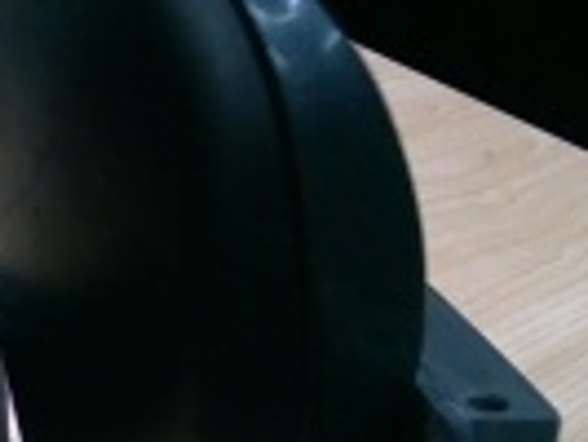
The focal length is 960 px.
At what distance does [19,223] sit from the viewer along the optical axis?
0.091 m

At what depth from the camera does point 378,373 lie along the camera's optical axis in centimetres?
7.7

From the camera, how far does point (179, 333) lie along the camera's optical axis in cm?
7.2

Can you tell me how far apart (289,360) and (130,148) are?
0.067ft

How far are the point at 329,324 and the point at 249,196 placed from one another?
0.036ft

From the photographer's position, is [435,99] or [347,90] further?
[435,99]

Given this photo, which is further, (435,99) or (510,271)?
(435,99)

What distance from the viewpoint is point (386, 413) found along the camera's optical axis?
0.080 m

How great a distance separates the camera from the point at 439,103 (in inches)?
27.70

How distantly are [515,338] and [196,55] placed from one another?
0.423 meters

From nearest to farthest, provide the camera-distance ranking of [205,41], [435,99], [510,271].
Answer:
1. [205,41]
2. [510,271]
3. [435,99]

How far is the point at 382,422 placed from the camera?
0.260ft

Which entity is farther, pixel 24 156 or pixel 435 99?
pixel 435 99

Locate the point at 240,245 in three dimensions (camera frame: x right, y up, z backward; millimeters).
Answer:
(-4, -2, -69)

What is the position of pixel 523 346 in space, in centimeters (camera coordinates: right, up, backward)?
(10.1, -5.8, -47.0)

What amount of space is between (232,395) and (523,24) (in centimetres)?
140.9

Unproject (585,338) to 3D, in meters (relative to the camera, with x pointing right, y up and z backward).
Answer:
(0.131, -0.055, -0.486)

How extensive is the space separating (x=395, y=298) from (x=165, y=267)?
1.7 centimetres

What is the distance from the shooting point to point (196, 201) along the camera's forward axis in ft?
0.227

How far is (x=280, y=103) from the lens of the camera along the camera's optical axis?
0.225 feet

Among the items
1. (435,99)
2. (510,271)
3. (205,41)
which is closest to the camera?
(205,41)

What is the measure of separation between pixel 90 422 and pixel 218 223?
0.028m

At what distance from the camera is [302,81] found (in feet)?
0.228
